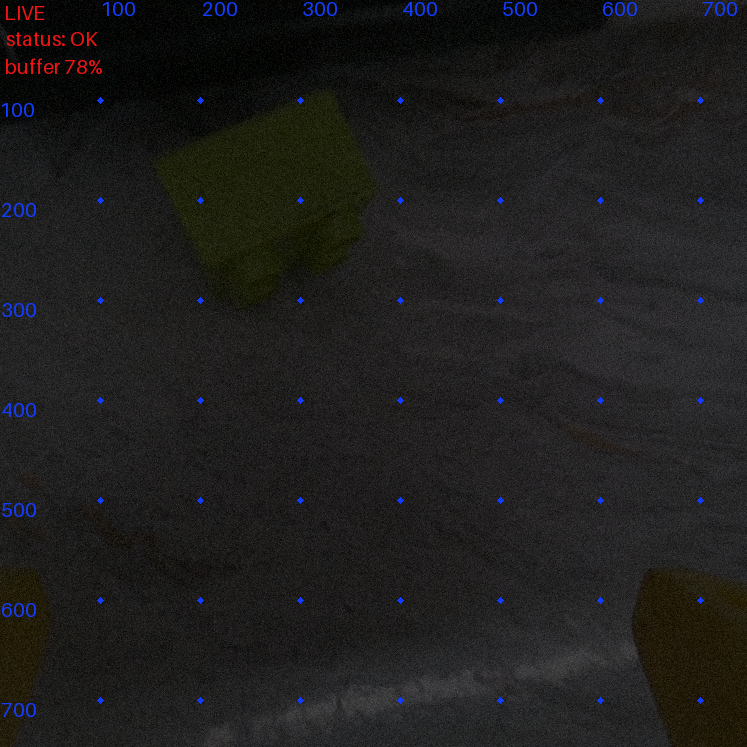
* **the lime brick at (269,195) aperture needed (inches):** 1.2
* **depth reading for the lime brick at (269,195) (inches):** 3.9
